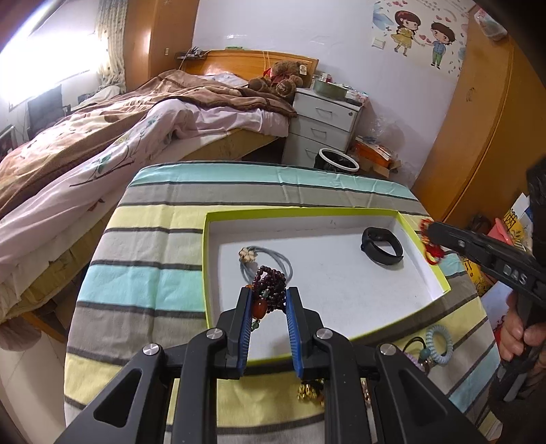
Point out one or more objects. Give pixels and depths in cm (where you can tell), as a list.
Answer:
- dark red bead bracelet [269, 290]
- grey hair tie [269, 261]
- bed [102, 136]
- nightstand [324, 126]: 109.6 cm
- black band [382, 245]
- light blue coil tie [438, 345]

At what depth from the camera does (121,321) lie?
0.461 feet

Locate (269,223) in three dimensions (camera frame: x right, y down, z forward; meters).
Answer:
(-0.002, -0.018, 0.242)

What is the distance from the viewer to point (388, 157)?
124.2 centimetres

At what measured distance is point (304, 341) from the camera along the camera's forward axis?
0.07 metres

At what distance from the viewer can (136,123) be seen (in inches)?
25.22

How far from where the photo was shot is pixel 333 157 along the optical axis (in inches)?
44.95

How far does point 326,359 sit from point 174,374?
57 mm

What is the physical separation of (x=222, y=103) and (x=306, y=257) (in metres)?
0.89

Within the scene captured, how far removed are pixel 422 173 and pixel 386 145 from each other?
357mm

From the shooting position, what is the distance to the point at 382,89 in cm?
108.7

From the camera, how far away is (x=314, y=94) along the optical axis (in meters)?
0.99

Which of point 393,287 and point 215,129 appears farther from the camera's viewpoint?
point 215,129

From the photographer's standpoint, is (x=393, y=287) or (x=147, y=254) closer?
(x=147, y=254)

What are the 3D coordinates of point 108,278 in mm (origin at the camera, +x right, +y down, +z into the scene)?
(-166, 40, 165)

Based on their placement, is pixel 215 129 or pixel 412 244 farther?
pixel 215 129

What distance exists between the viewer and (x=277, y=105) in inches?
40.73

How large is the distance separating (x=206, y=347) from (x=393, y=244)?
0.28 metres
